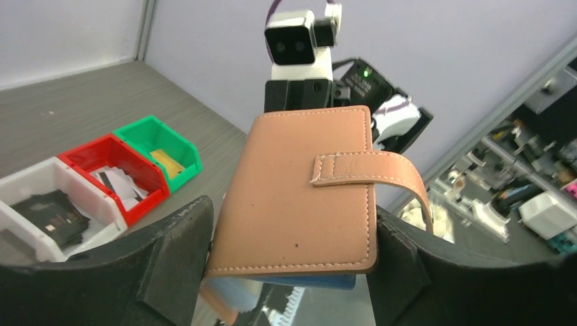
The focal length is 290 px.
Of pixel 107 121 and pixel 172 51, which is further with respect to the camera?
pixel 172 51

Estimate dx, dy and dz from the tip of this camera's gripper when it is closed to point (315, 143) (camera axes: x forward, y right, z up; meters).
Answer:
(0.001, 0.016, 0.029)

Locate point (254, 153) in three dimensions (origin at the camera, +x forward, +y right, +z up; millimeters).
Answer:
(157, -18, 6)

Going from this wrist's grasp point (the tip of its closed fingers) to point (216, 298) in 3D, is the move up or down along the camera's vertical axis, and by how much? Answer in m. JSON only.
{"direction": "down", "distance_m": 0.057}

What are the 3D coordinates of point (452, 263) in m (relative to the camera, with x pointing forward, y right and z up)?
(0.062, 0.035, -0.021)

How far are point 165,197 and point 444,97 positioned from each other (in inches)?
28.97

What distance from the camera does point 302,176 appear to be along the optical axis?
5.43 inches

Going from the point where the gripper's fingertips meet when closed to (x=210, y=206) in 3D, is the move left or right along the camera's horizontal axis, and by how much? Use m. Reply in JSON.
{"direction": "left", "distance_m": 0.035}

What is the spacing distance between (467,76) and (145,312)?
85.3cm

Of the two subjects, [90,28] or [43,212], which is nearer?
[43,212]

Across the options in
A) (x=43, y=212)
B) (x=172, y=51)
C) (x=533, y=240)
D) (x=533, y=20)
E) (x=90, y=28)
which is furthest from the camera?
(x=533, y=240)

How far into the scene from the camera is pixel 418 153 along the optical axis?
2.818ft

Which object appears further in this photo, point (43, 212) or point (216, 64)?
point (216, 64)

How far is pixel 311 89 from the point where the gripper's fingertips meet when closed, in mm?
129

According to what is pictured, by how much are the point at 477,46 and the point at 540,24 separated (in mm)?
119

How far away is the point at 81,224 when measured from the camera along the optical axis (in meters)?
0.540

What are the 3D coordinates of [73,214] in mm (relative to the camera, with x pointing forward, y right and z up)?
(543, -402, -92)

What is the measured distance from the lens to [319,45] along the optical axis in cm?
26.5

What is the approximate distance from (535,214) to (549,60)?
393.2 centimetres

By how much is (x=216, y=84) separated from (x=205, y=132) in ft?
0.619

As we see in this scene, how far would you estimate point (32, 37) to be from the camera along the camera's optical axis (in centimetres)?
68.6

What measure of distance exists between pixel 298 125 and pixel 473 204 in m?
1.523

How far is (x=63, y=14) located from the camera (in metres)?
0.717

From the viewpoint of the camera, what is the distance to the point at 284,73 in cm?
27.4

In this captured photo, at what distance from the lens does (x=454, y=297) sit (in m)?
0.061

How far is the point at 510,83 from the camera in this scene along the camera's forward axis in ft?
2.312

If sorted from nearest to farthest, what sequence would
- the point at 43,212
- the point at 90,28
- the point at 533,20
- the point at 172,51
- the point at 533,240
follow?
the point at 43,212, the point at 533,20, the point at 90,28, the point at 172,51, the point at 533,240
